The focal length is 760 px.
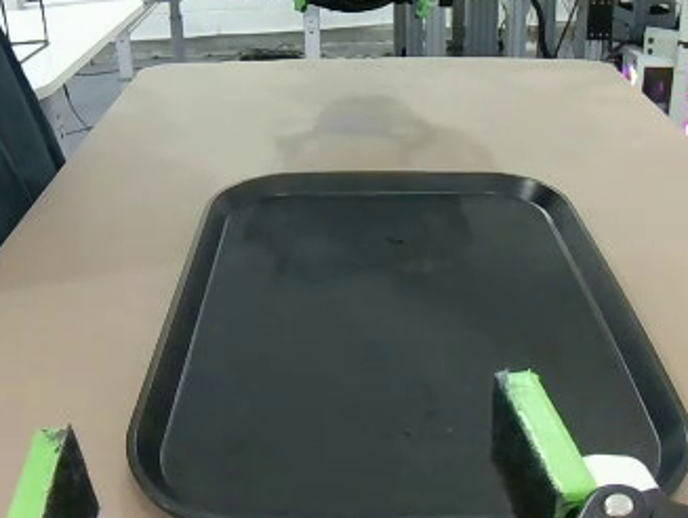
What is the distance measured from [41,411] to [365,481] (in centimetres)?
17.2

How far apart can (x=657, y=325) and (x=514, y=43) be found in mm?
2166

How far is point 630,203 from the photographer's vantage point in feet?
1.887

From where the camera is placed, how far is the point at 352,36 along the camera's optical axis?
136.21 inches

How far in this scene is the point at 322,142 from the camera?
26.78 inches

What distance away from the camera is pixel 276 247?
518 millimetres

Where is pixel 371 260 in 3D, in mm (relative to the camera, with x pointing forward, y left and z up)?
(502, -18, -1)

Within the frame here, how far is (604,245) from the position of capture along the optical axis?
0.520 m

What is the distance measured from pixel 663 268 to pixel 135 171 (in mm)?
430

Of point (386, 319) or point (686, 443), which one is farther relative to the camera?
point (386, 319)

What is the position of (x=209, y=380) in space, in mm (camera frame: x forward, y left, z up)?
(399, 71, -65)

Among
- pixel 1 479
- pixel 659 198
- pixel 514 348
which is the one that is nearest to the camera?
pixel 1 479

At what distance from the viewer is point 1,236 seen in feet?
1.838

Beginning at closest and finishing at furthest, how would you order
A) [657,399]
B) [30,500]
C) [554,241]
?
[30,500] < [657,399] < [554,241]

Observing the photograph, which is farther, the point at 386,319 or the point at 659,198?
the point at 659,198

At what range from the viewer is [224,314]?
45.1 centimetres

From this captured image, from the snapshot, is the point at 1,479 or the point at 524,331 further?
the point at 524,331

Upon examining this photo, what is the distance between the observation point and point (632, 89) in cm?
81.3

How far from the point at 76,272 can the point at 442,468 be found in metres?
0.284

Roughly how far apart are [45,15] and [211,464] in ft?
3.601

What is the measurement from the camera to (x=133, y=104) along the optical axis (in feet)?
2.578

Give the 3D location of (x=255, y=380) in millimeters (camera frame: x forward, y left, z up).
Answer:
(399, 46, -64)

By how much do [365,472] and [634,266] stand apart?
0.841 ft
